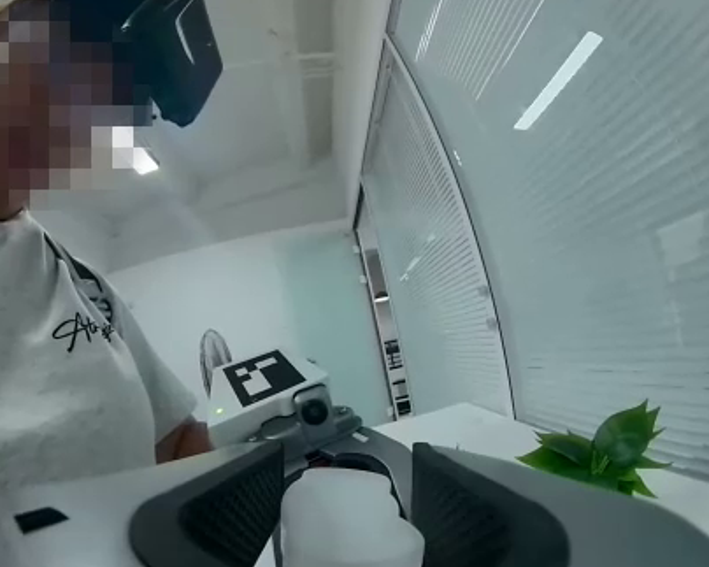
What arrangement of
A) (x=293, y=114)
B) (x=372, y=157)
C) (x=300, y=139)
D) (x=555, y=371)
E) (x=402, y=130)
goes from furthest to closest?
1. (x=300, y=139)
2. (x=293, y=114)
3. (x=372, y=157)
4. (x=402, y=130)
5. (x=555, y=371)

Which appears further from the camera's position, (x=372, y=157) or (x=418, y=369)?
(x=372, y=157)

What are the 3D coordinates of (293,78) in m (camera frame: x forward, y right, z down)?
(1.895, -0.478, -1.685)

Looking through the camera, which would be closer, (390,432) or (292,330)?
(390,432)

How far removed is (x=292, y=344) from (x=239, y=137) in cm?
218.1

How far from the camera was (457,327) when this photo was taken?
2.960 ft

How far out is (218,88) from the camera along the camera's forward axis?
188.2 cm

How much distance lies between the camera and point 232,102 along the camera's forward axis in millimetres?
2067

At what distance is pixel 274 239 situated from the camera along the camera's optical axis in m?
2.708

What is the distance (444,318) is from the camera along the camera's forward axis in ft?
3.286

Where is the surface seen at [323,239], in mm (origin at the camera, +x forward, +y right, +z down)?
(2749, -317, -458)

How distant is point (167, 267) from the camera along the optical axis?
2.541 m

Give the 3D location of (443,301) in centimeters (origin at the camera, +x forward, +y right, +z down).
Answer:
(99.1, 34.0, 6.4)

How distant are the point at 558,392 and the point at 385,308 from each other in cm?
208.7

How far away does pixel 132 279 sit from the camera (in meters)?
2.471

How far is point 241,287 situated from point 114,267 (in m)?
1.654

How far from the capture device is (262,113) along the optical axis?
7.479 ft

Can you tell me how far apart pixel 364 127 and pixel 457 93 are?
99.4 centimetres

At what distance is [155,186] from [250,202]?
1209mm

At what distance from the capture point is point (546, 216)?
0.468 metres

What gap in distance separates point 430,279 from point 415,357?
1.784 feet

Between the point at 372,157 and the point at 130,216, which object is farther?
the point at 130,216

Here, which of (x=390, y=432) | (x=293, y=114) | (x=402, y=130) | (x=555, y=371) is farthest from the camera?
(x=293, y=114)
